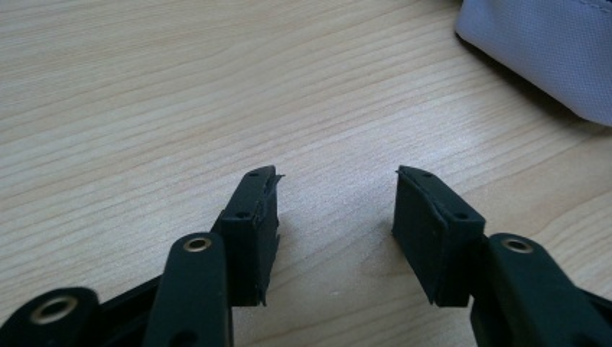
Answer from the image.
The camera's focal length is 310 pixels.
**Which one's further back, the case at <549, 49> or pixel <329, 307>? Reply in plain English.**
the case at <549, 49>

**Which one's further back, pixel <409, 61> or pixel <166, 16>? Reply in plain English.**
pixel <166, 16>

**Which one's further back, pixel <33, 55> or pixel <257, 221>? Reply in plain English.**
pixel <33, 55>

